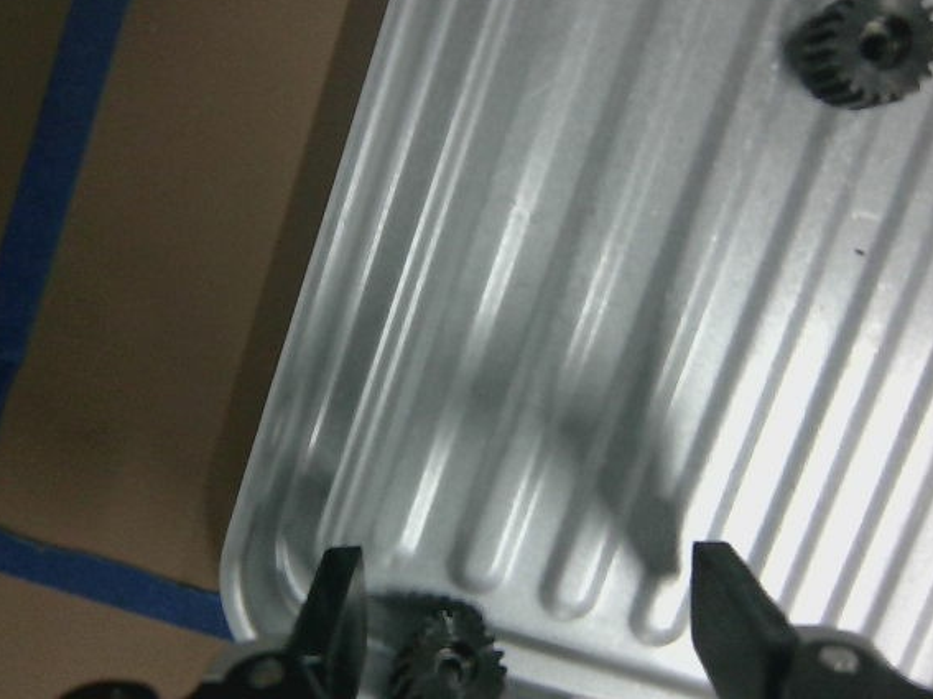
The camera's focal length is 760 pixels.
how far sideways is the bearing gear at column 866, row 50 from the tool tip
(in millimeters)
61 right

What distance separates the bearing gear at column 866, row 50 from the camera, in millimeters? Just the number.
140

